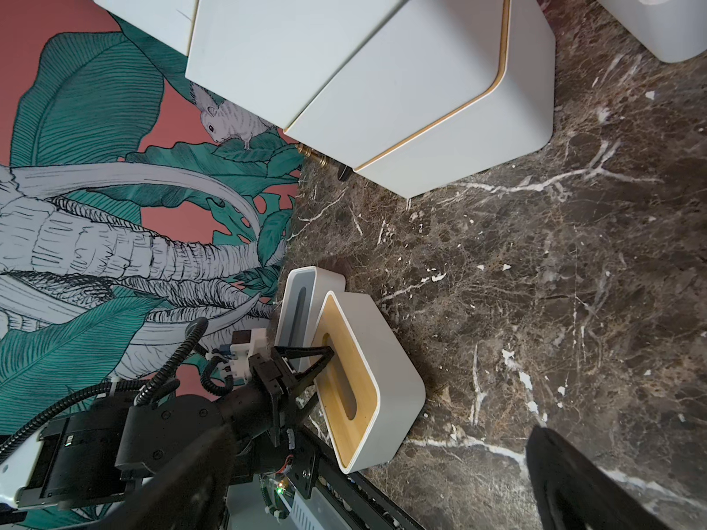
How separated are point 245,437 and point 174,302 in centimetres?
51.6

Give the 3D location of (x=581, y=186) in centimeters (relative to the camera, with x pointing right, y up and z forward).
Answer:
(19.8, 6.3, 24.3)

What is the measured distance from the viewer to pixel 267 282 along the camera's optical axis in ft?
2.782

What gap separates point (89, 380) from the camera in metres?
0.641

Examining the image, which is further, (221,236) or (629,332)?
(221,236)

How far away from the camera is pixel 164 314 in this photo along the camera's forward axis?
71.5 centimetres

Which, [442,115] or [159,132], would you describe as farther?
[159,132]

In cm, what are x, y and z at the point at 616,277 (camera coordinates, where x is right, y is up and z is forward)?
(19.9, -0.9, 20.9)

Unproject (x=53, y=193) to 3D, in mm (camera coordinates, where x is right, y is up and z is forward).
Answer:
(-579, 129, 628)

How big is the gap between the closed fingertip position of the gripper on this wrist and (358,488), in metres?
0.369

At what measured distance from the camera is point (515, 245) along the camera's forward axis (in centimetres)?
28.0

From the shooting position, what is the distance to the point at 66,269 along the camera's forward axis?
2.073ft

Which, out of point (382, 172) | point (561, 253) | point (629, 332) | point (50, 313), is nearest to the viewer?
point (629, 332)

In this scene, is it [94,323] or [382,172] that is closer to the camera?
[382,172]

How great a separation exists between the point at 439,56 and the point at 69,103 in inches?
30.87

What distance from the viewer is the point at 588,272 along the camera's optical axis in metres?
0.224

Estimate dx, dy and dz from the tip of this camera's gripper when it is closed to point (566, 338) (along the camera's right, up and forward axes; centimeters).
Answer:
(16.5, -0.3, 13.3)

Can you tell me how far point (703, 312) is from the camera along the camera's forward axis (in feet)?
0.553

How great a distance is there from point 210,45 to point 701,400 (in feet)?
1.291

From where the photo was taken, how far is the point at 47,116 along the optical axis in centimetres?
63.0

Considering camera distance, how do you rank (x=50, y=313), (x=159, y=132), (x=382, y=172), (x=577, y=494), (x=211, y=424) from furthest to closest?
(x=159, y=132) → (x=50, y=313) → (x=382, y=172) → (x=211, y=424) → (x=577, y=494)

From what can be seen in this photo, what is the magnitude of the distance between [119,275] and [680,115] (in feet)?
2.900

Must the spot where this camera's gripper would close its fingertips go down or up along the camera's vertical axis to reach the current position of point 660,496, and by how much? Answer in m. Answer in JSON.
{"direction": "down", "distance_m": 0.081}

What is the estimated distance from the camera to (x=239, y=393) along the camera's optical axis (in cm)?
33.0

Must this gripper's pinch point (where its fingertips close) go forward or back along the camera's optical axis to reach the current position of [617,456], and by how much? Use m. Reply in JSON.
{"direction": "forward", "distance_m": 0.092}

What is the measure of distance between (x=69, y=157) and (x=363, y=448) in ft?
2.508

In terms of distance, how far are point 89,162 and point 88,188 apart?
0.166 ft
